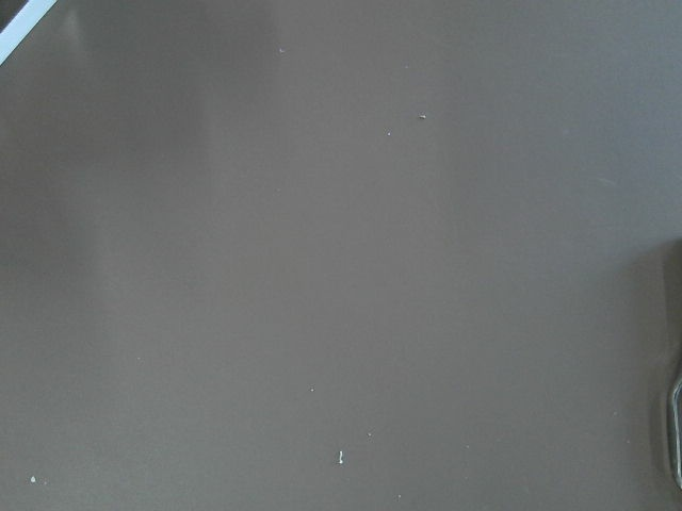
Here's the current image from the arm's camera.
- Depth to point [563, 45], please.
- Approximately 0.273m.
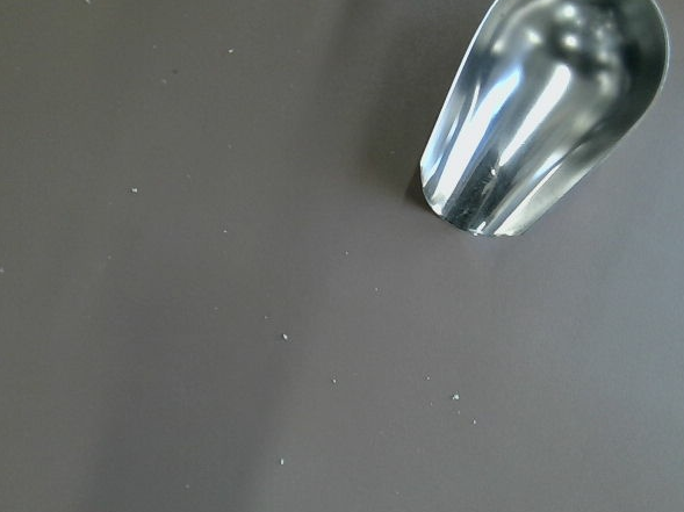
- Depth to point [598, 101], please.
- Approximately 0.294m.
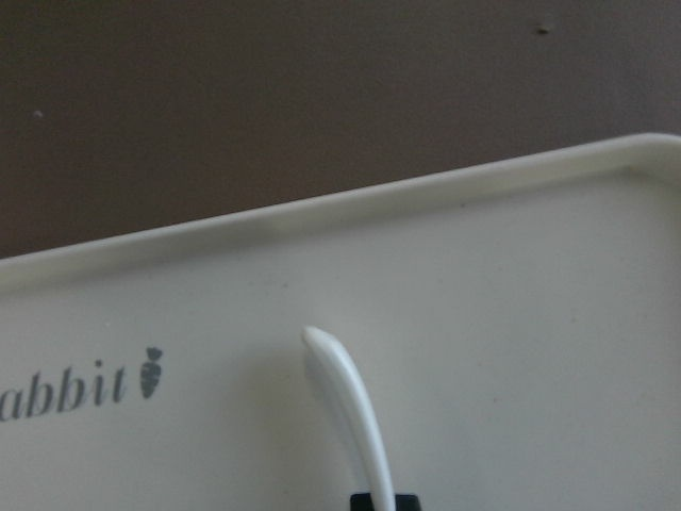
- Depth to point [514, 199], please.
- Approximately 0.160m.
